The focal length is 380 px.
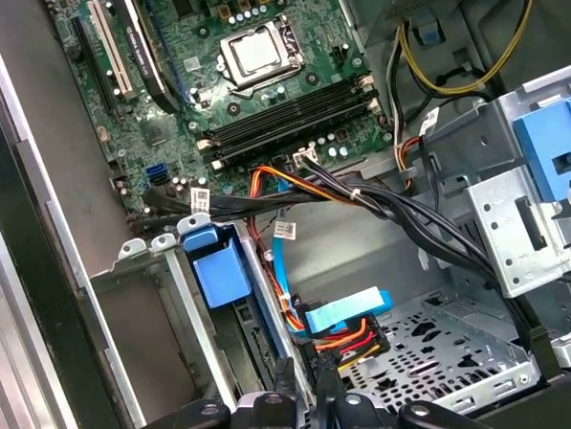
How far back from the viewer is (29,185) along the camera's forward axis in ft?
0.58

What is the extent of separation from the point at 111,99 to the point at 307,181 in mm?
191

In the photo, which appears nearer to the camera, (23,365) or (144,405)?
(144,405)

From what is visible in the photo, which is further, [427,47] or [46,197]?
[427,47]

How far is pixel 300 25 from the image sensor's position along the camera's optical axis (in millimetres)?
342

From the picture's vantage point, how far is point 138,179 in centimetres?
32.9

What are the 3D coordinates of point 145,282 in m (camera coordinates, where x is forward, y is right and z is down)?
(0.319, -0.119, 0.058)

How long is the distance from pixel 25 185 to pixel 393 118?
0.915 ft

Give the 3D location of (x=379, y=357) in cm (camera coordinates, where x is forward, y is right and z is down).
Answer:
(28.1, 7.0, 10.7)

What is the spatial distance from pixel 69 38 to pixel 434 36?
1.085 feet

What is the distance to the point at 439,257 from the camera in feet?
0.76

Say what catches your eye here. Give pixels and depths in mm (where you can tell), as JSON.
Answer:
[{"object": "black plug", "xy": [325, 357]}, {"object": "cage", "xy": [255, 336], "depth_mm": 197}]

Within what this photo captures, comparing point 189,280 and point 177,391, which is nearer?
point 189,280

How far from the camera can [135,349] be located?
0.25 metres

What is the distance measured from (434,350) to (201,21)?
1.085 feet

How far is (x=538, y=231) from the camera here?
0.631 ft

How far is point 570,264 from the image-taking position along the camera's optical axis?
192 millimetres

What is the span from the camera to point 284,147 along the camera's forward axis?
331mm
